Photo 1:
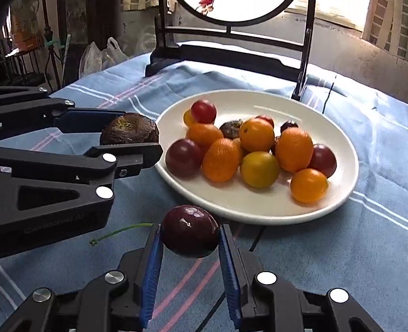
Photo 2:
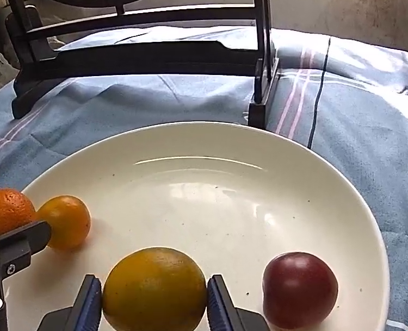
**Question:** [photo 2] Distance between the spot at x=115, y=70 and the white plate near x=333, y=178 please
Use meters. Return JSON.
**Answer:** {"estimate_m": 0.310}

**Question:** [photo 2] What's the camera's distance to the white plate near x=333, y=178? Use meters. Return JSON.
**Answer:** {"estimate_m": 0.215}

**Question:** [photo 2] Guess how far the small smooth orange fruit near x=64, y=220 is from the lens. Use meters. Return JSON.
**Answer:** {"estimate_m": 0.202}

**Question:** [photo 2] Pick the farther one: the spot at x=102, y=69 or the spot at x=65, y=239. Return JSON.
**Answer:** {"estimate": "spot at x=102, y=69"}

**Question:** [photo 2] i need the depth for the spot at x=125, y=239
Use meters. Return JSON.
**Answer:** {"estimate_m": 0.224}

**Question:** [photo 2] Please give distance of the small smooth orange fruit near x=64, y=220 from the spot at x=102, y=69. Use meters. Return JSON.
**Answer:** {"estimate_m": 0.278}

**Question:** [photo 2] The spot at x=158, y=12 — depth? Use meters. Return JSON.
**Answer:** {"estimate_m": 0.354}

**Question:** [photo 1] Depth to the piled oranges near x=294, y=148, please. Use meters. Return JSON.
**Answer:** {"estimate_m": 0.229}

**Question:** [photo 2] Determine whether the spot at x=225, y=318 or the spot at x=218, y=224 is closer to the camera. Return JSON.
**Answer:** {"estimate": "spot at x=225, y=318"}

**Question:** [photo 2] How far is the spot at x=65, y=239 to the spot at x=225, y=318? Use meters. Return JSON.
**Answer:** {"estimate_m": 0.150}

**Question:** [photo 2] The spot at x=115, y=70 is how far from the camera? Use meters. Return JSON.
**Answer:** {"estimate_m": 0.414}

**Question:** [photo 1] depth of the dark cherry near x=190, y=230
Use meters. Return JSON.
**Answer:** {"estimate_m": 0.110}

